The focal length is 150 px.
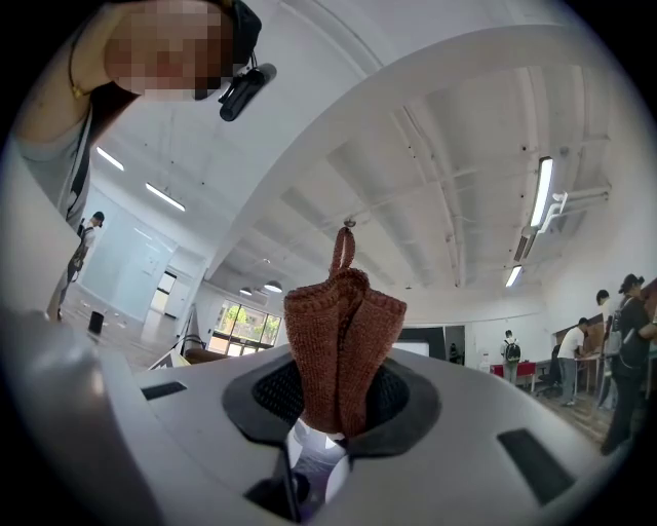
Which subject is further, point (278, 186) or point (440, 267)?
point (440, 267)

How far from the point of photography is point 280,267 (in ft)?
21.186

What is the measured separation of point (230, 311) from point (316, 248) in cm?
622.6

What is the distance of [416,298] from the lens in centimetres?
583.7

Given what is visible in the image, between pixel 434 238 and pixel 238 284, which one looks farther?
pixel 238 284

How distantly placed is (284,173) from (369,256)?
3.856 m

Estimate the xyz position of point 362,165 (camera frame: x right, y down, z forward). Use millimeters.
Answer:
(507, -1654, 2283)

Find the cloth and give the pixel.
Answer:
(343,333)

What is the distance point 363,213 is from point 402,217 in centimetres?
82.0

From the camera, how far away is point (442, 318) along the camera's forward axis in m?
4.829

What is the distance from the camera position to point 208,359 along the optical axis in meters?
0.402

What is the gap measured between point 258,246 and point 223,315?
478.5cm

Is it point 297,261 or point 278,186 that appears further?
point 297,261

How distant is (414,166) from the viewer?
2.023 m

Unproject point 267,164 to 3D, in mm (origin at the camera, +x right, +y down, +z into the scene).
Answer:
(-1287, -2011, 2639)

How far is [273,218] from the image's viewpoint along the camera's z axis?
3.972 metres

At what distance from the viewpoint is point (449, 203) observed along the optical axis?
7.573ft

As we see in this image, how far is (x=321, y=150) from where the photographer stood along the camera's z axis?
893mm
